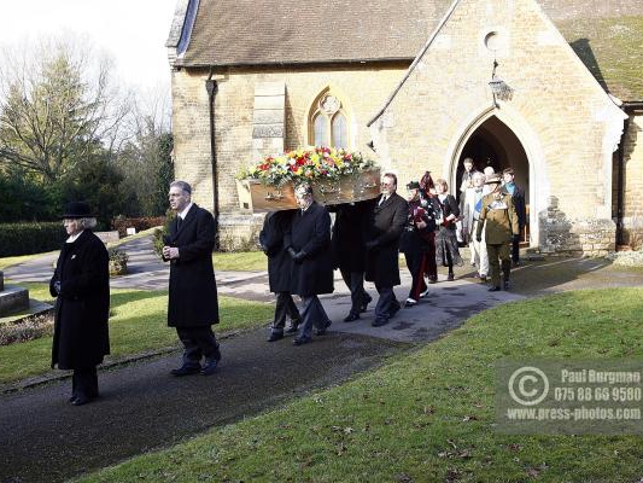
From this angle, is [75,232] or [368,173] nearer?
[75,232]

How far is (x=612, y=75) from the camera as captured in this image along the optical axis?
59.9 ft

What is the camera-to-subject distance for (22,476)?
456 centimetres

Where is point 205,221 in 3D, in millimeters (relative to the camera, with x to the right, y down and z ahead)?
(-1266, -218, 6773)

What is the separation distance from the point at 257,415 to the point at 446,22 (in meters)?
14.1

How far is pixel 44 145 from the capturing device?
1701 inches

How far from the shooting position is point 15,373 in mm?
7533

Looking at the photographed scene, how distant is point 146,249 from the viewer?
1126 inches

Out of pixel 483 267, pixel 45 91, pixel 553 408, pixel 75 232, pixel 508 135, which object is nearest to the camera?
pixel 553 408

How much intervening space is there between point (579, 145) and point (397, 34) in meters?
8.11

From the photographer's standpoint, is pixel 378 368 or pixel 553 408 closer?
pixel 553 408

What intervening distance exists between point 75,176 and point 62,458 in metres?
38.0

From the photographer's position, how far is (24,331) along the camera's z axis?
33.5 feet

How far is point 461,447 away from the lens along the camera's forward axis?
14.6 ft

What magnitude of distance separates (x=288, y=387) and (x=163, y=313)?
5351mm

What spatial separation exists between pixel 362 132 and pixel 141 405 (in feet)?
55.4

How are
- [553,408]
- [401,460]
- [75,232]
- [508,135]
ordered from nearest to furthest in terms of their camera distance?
[401,460] → [553,408] → [75,232] → [508,135]

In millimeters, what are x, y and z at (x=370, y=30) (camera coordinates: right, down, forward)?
(1755, -7462, 21907)

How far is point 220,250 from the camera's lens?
22.2 m

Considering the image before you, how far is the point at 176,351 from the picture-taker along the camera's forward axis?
26.9ft

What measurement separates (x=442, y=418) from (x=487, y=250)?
676 centimetres

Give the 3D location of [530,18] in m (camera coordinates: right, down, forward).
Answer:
(5.60, -5.97, 16.54)
